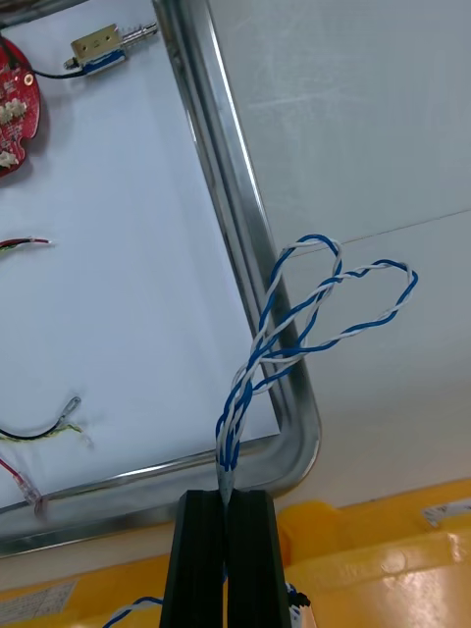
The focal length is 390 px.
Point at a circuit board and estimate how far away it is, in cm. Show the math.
Pixel: (20, 99)
Edge pixels: (20, 50), (20, 166)
Apparent span = 166 − 50 = 116 px
Physical span ≈ 6.9 cm
Depth = focal length × physical span / apparent span = 390 × 6.9 / 116 = 23.2 cm
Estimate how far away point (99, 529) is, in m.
0.222
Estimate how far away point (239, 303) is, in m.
0.243
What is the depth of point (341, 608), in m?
0.244
